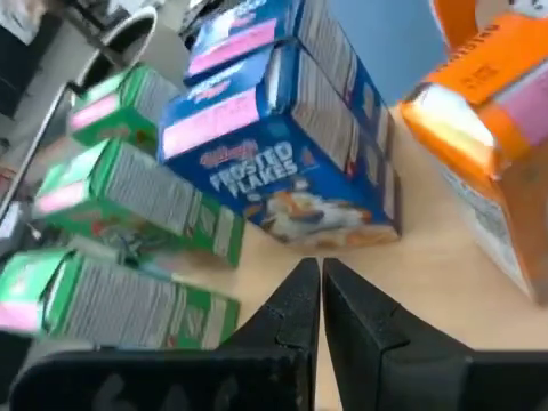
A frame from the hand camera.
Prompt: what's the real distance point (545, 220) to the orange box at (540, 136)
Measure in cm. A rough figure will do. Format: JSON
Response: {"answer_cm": 4}

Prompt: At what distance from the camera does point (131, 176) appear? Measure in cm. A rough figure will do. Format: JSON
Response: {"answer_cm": 21}

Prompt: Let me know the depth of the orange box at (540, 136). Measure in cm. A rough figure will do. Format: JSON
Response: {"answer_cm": 8}

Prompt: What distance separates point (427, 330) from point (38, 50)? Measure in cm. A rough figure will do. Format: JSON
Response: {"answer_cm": 623}

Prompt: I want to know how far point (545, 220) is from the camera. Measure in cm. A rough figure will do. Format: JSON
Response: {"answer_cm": 10}

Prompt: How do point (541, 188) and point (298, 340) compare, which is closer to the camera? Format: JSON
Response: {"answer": "point (298, 340)"}

